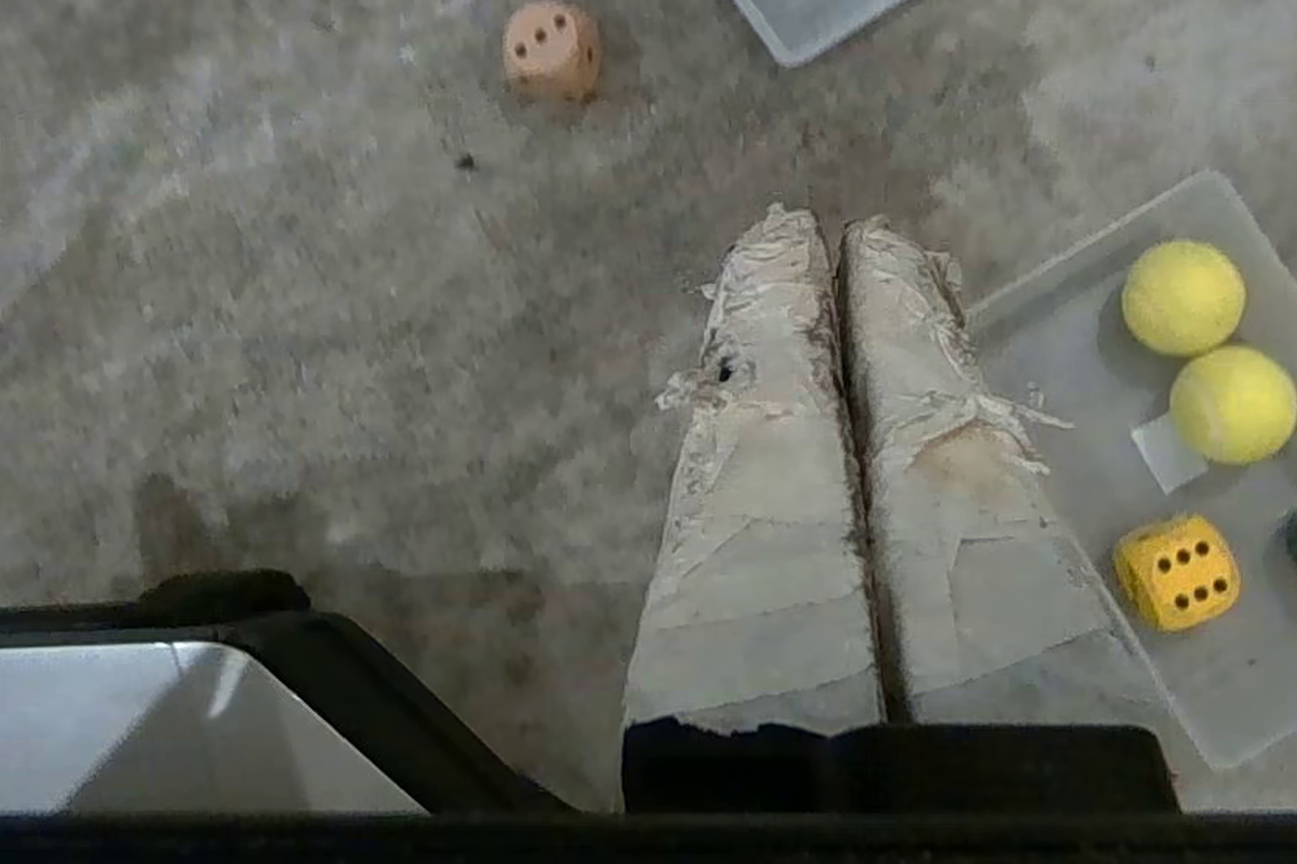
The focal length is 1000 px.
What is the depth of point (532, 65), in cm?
61.3
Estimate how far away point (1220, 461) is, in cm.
55.5
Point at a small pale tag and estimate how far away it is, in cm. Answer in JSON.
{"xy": [1172, 463], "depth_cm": 59.2}
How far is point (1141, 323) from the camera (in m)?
0.57
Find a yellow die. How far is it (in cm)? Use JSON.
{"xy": [1172, 556], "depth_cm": 53.6}
